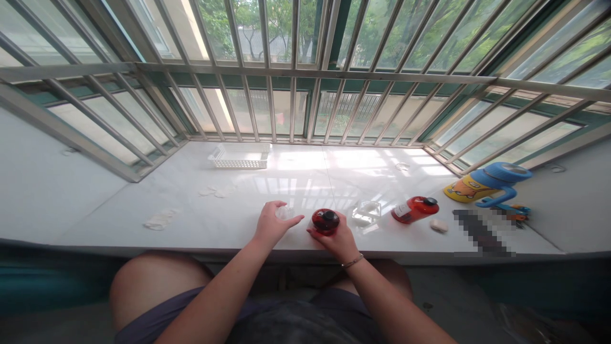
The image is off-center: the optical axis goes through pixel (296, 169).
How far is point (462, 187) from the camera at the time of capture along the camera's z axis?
0.541 meters

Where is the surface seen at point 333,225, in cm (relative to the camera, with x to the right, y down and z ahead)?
(9.6, 19.0, 38.0)

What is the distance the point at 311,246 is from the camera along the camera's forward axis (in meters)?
0.434

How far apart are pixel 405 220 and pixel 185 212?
0.741 m

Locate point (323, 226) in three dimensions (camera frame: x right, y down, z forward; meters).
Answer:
(0.071, 0.192, 0.382)

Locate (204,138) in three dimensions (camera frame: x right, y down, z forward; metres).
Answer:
(-0.529, -0.235, 0.848)

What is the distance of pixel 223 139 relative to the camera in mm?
853

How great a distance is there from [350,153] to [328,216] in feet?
1.898

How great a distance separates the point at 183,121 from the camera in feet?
2.660

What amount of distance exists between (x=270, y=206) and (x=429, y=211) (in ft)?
1.496

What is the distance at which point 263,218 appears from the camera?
394 millimetres

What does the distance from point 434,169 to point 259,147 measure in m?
0.928

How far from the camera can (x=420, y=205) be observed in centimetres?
42.1

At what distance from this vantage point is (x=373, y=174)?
0.678 metres

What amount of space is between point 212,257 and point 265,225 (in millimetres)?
370

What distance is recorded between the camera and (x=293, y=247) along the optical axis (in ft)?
1.380

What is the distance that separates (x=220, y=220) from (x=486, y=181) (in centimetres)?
88.3

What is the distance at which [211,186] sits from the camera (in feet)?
1.926
